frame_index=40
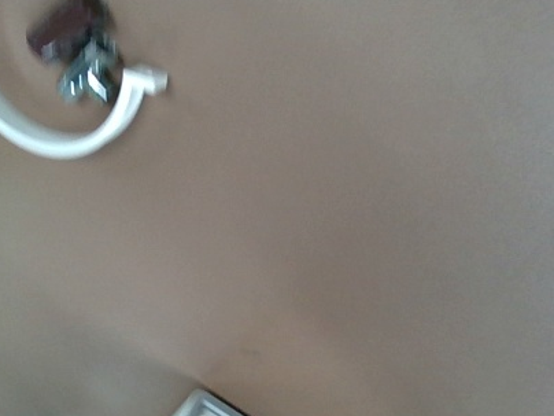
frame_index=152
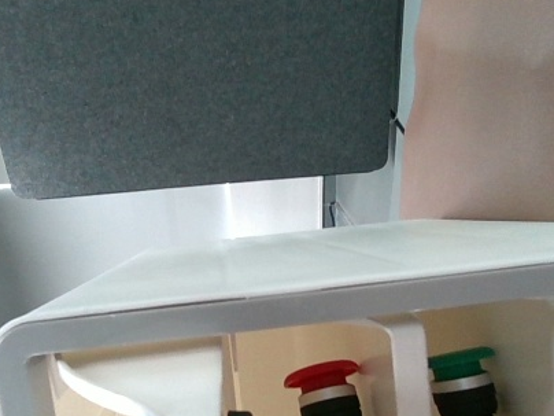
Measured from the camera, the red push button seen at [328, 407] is 24.5 cm away.
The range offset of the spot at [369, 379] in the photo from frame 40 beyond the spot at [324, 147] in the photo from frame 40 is 8.9 cm.
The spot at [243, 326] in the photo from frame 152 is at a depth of 16.9 cm.
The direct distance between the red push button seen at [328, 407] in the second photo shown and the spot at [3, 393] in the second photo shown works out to 14.6 cm.
